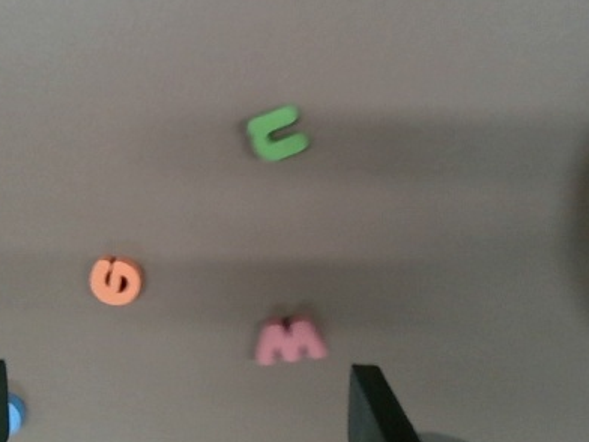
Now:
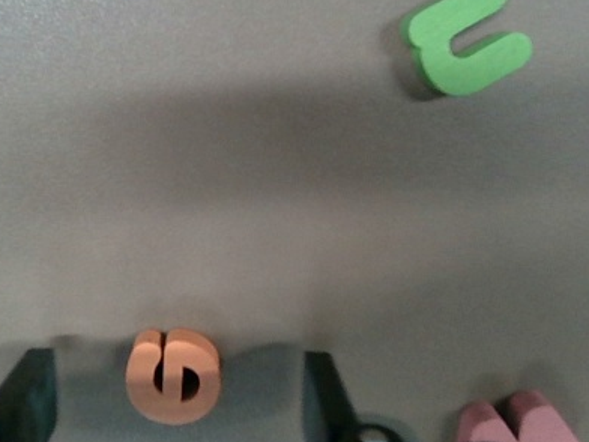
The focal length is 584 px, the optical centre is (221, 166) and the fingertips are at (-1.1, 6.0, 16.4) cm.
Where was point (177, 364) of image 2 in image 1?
[118, 273]
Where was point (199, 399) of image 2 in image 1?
[128, 292]
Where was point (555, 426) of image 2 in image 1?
[311, 332]
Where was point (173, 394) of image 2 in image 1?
[114, 288]
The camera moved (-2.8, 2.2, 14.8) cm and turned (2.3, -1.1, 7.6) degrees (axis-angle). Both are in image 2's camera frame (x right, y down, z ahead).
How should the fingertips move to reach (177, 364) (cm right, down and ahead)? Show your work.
Same point in image 1: (118, 273)
Lens distortion: small
With the camera's turn undone = (118, 273) rotated by (-2.3, 1.1, -7.6) degrees = (145, 309)
Shift in y = 309 - 364 = -55 px
Pixels from centre = 309 - 166 = 143 px
Depth = (focal length × move down - pixels from centre × move ahead) / shift = (584 × 2.2 - 143 × 14.8) / (-55) = (1284.8 - 2116.4) / (-55) = -831.6 / (-55) = 15.1 cm
Right of the camera = (x - centre x) × depth / focal length = (177 - 221) × 15.1 / 584 = -1.1 cm
Down from the camera = (y - centre y) × depth / focal length = (364 - 166) × 15.1 / 584 = 5.1 cm
From the fingertips = (right, down, depth) - fingertips = (-1.1, 5.1, 15.1) - (-1.1, 6.0, 16.4) = (0.0, -0.9, -1.3) cm
If I closed now, would that point be between the fingertips? yes
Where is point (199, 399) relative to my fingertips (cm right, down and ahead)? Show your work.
Same point in image 1: (128, 292)
Lens distortion: small
With the camera's turn undone = (128, 292) rotated by (-2.3, 1.1, -7.6) degrees = (158, 327)
Shift in y = 327 - 399 = -72 px
Pixels from centre = 327 - 166 = 161 px
Depth = (focal length × move down - pixels from centre × move ahead) / shift = (584 × 2.2 - 161 × 14.8) / (-72) = (1284.8 - 2382.8) / (-72) = -1098 / (-72) = 15.2 cm
Right of the camera = (x - centre x) × depth / focal length = (199 - 221) × 15.2 / 584 = -0.6 cm
Down from the camera = (y - centre y) × depth / focal length = (399 - 166) × 15.2 / 584 = 6.1 cm
From the fingertips = (right, down, depth) - fingertips = (-0.6, 6.1, 15.2) - (-1.1, 6.0, 16.4) = (0.5, 0.1, -1.2) cm
If I closed now, would that point be between the fingertips? yes
